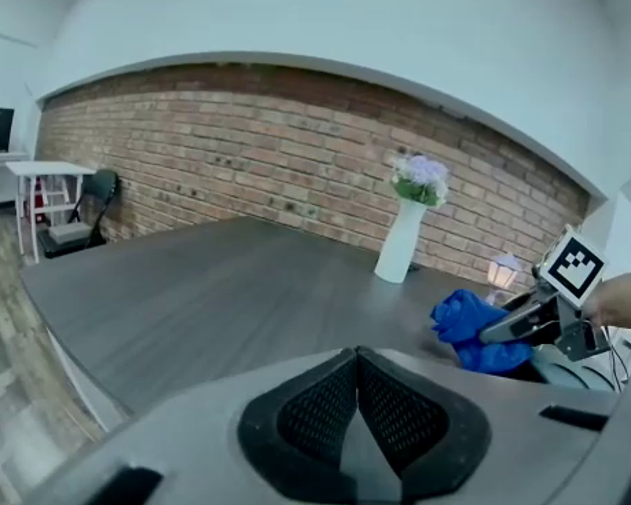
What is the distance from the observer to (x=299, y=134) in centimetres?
79.7

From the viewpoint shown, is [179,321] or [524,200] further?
[524,200]

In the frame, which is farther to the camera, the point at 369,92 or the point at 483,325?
the point at 369,92

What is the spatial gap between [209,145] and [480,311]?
1147 mm

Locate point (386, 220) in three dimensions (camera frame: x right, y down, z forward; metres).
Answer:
(0.291, -0.130, 0.808)

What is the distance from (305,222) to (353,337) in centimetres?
64.2

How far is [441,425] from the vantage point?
0.156 feet

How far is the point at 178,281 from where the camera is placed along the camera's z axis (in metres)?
0.320

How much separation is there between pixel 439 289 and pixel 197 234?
2.407 feet

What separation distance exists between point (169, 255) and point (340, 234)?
2.043 feet

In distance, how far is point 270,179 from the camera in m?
0.865

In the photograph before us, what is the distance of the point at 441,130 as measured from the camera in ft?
2.210

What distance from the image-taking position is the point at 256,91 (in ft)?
2.574

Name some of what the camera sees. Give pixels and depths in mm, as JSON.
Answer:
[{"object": "cloth", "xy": [473, 325], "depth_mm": 230}]

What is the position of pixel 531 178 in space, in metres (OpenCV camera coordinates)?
(0.978, -0.342, 0.616)

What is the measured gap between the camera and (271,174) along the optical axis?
0.858 m

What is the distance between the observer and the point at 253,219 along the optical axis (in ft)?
2.862
